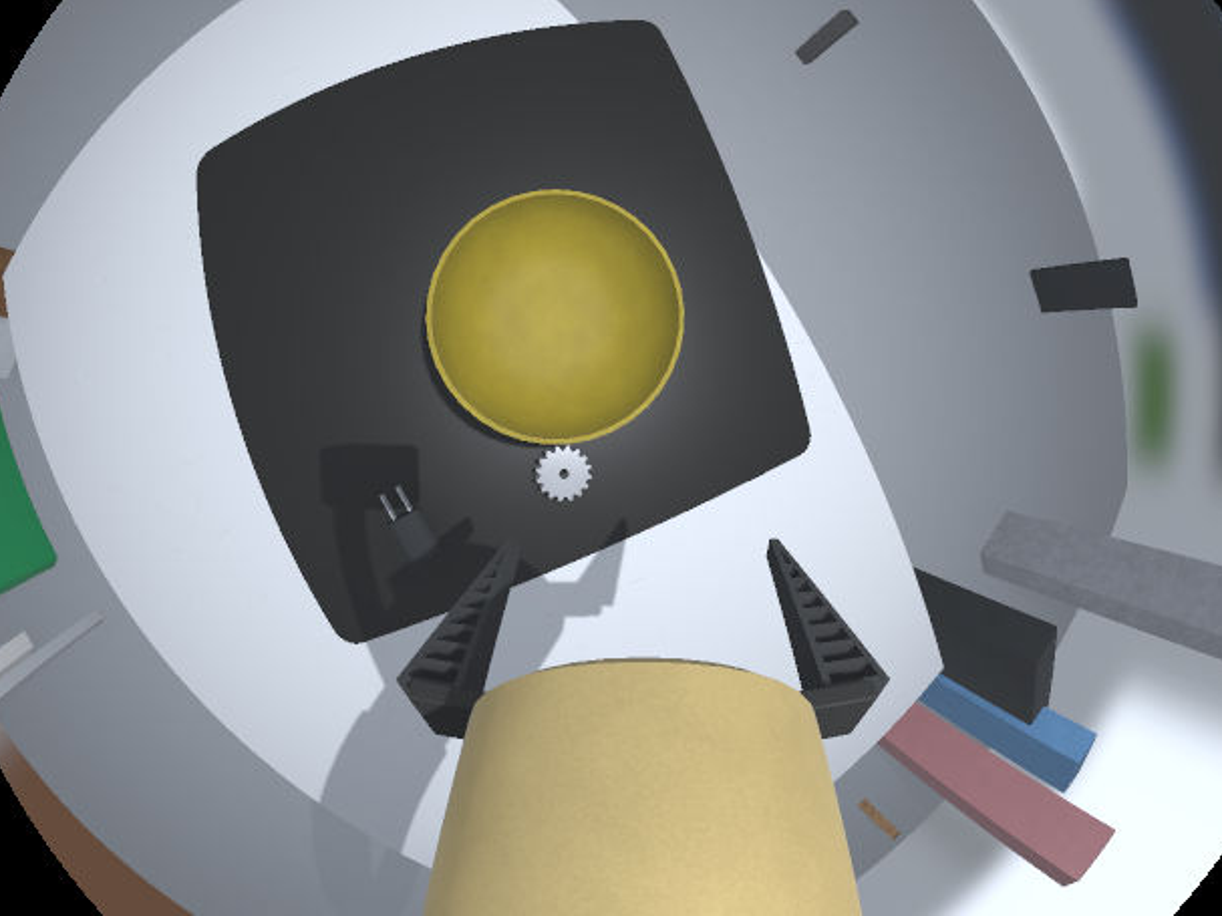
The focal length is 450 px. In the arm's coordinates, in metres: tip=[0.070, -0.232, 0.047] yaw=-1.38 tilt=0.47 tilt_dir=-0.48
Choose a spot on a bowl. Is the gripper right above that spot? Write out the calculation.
Bowl: at (554, 317)
Where the gripper would land: (581, 481)
Offset right in the picture ≈ -0.014 m
Offset up in the picture ≈ 0.106 m
Picture right, in the arm's axes = (cos(yaw), sin(yaw)) = (cos(-1.38), sin(-1.38)) = (0.190, -0.982)
Picture up, in the arm's axes = (-sin(yaw), cos(yaw)) = (0.982, 0.190)
Move = offset right × picture right + offset up × picture up = -0.014 × (0.190, -0.982) + 0.106 × (0.982, 0.190) = (0.101, 0.034) m
Goal = tip + move = (0.070, -0.232) + (0.101, 0.034) = (0.171, -0.198) m
Length of the move = √(0.101² + 0.034²) = 0.107 m
Lined up (within 0.02 m)? 0.107 ≥ 0.02, so no
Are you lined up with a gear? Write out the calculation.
Gear: at (568, 478)
Where the gripper would land: (581, 481)
Offset right in the picture ≈ -0.008 m
Offset up in the picture ≈ 0.002 m
Picture right, in the arm's axes = (cos(yaw), sin(yaw)) = (cos(-1.38), sin(-1.38)) = (0.190, -0.982)
Picture up, in the arm's axes = (-sin(yaw), cos(yaw)) = (0.982, 0.190)
Move = offset right × picture right + offset up × picture up = -0.008 × (0.190, -0.982) + 0.002 × (0.982, 0.190) = (0.000, 0.008) m
Goal = tip + move = (0.070, -0.232) + (0.000, 0.008) = (0.070, -0.224) m
Length of the move = √(0.000² + 0.008²) = 0.008 m
Lined up (within 0.02 m)? 0.008 < 0.02, so yes
